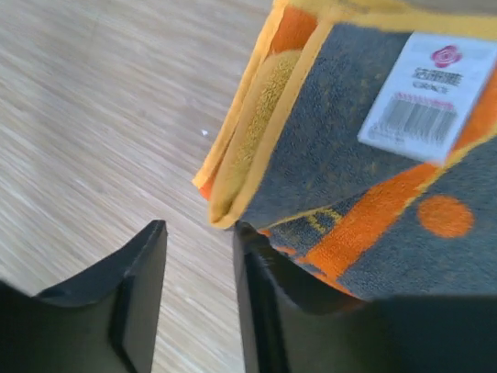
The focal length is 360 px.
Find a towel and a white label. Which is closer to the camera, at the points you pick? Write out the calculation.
Towel: at (381, 223), depth ≈ 16.5 cm
White label: at (436, 80), depth ≈ 12.8 cm
Comparison: 12.8 < 16.5
Closer to the camera: white label
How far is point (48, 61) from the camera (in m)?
0.27
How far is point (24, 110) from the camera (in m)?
0.29
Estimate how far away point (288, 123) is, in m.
0.15
